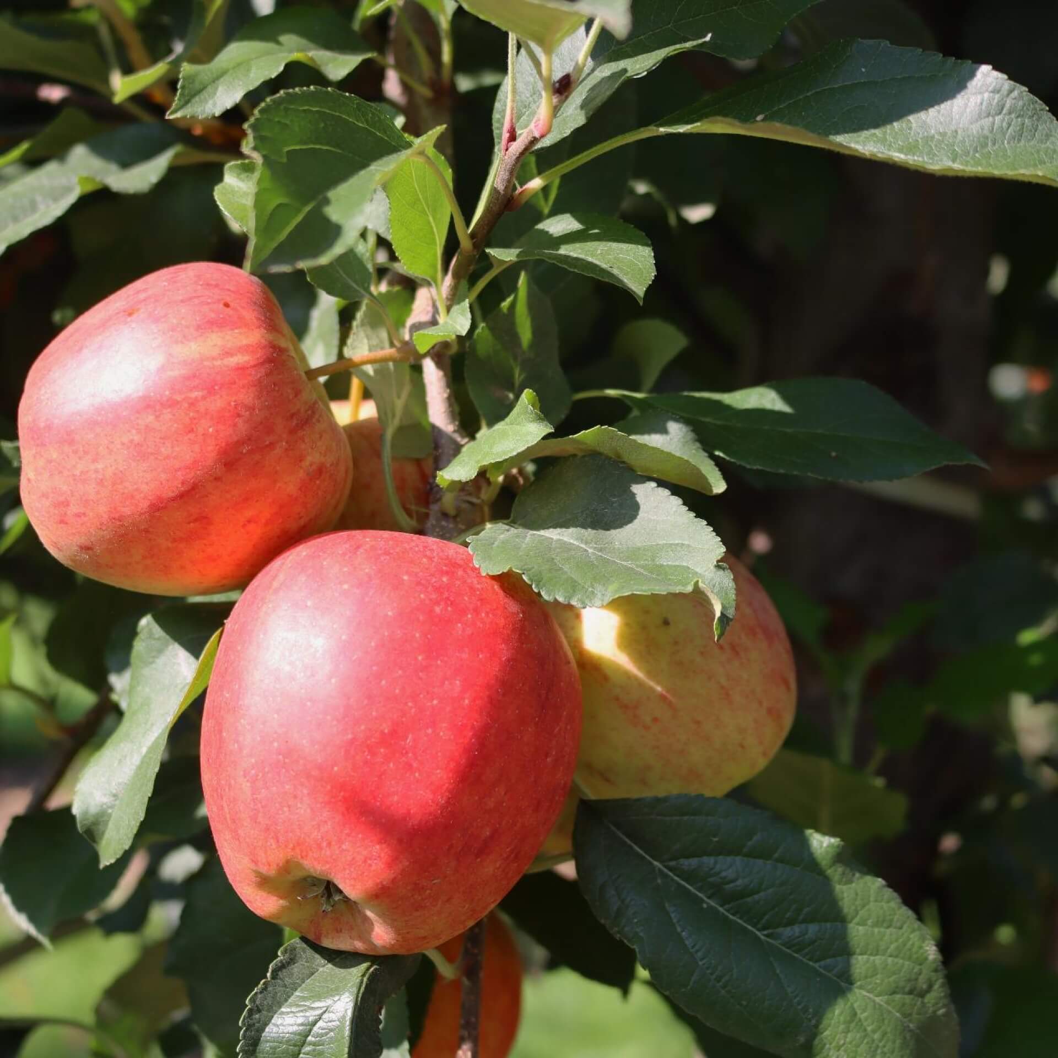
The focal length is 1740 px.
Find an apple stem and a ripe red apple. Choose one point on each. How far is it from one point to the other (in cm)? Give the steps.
Apple stem: at (364, 361), depth: about 34.0 cm
Ripe red apple: at (386, 740), depth: about 29.4 cm
Difference in the image plane: about 6.9 cm
Depth difference = 34.0 - 29.4 = 4.6 cm
Distance = sqrt(difference in the image plane^2 + depth difference^2) = sqrt(6.9^2 + 4.6^2) = 8.3 cm
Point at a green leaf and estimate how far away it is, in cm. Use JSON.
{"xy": [811, 430], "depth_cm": 36.4}
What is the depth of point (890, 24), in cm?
39.9
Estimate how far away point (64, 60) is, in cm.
44.1
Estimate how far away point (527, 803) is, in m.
0.306
